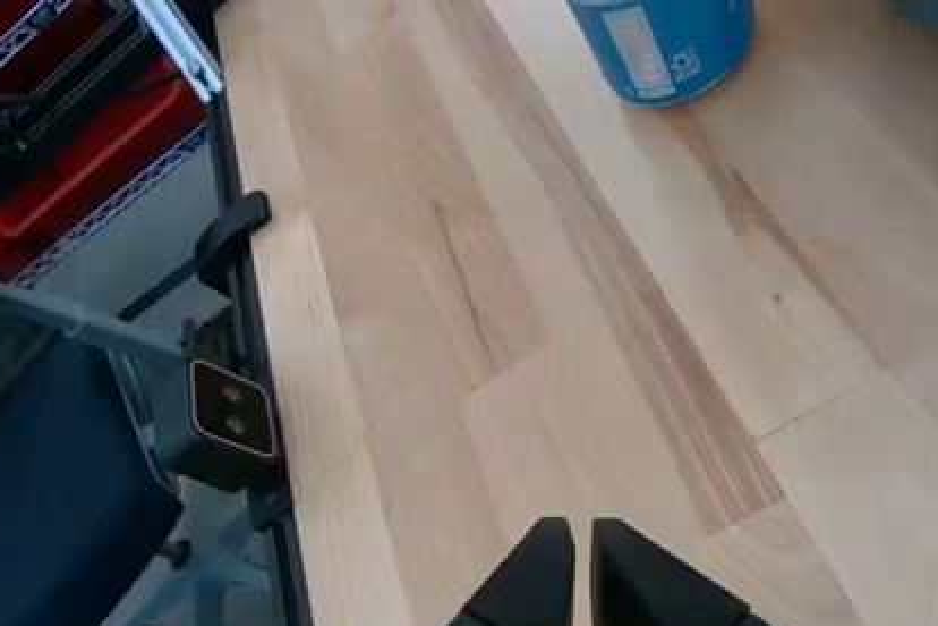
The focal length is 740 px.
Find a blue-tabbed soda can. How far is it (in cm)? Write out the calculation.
Location: (671, 44)
Edge pixels: (594, 53), (746, 53)
Size in pixels = 746 − 594 = 152 px
Physical size ≈ 6.1 cm
Distance = focal length × physical size ÷ size in pixels = 740 × 6.1 ÷ 152 = 29.7 cm
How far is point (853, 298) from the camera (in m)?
0.24
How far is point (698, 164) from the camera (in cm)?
29.3
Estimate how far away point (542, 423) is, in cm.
28.2
